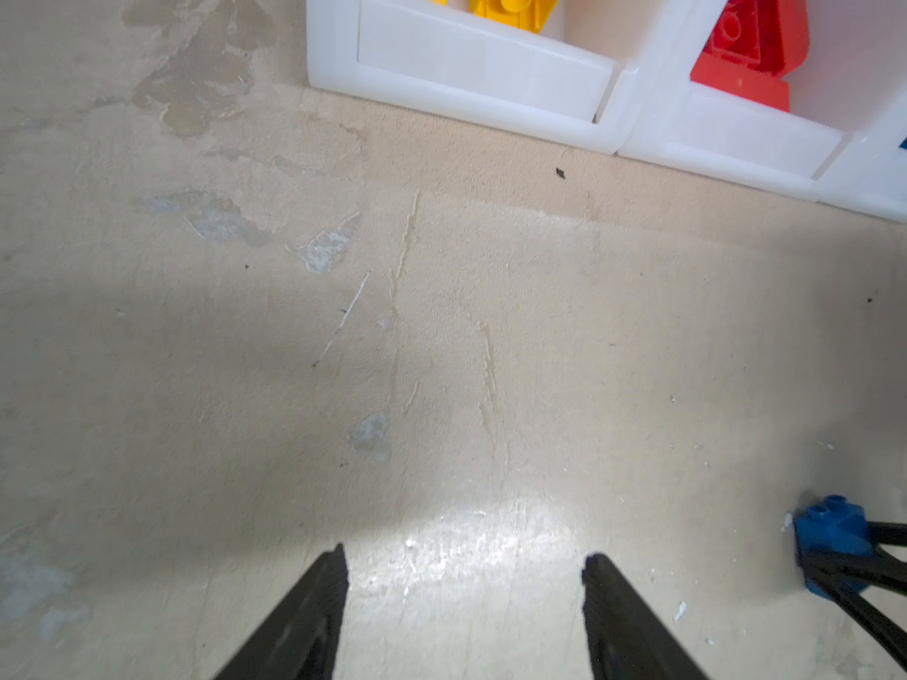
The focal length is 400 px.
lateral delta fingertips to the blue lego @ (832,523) 184 millimeters to the right
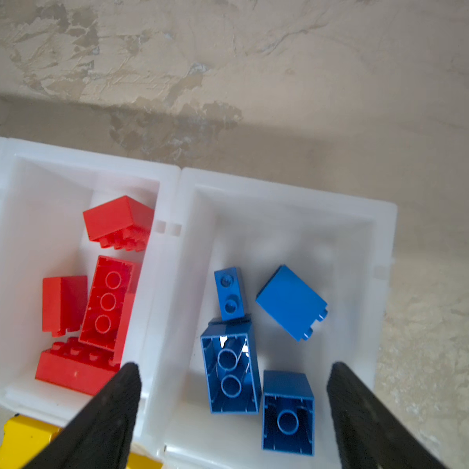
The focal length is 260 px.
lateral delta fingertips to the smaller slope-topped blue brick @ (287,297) 35 millimeters to the right
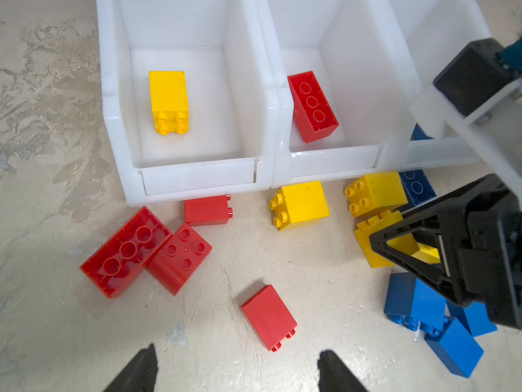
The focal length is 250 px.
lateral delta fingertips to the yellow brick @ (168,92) 63 millimeters to the left
